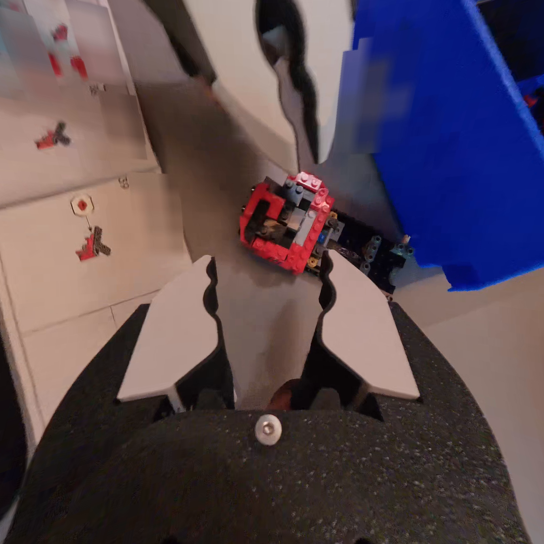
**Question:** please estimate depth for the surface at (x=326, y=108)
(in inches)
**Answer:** 4.3 inches.

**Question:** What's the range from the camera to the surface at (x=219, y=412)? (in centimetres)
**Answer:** 5.3 centimetres.

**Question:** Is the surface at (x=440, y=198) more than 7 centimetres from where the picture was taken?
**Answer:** Yes.

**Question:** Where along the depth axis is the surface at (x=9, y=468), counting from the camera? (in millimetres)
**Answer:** 139 millimetres.

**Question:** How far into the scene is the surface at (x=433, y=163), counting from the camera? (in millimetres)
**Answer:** 137 millimetres.

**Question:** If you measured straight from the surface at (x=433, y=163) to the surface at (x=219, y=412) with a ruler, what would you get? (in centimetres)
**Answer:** 16.8 centimetres.

